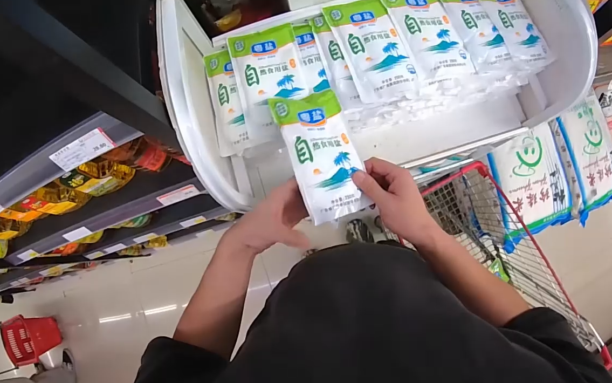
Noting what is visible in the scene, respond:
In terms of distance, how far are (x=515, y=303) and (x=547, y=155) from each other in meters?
0.84

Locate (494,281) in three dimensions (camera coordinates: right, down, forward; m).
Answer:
(0.268, 0.128, 0.405)

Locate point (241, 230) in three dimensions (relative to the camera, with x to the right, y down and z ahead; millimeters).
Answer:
(-89, 54, 449)

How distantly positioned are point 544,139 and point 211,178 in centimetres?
113.9

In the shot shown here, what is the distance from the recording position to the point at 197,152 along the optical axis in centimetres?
36.2

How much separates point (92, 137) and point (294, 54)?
330 millimetres

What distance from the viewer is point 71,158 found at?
342mm

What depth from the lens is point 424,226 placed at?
419 mm

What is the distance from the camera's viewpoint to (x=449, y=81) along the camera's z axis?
0.48m

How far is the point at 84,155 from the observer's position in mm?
346

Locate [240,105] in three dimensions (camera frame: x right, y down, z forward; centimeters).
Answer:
(-10.1, -13.2, 49.5)

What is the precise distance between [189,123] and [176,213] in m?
0.78

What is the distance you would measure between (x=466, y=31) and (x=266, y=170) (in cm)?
44.6

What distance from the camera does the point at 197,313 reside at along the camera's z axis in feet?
1.43

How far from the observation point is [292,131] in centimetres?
45.2

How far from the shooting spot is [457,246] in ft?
1.38

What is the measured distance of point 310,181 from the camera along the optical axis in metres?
0.44

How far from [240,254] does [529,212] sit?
1.02 m
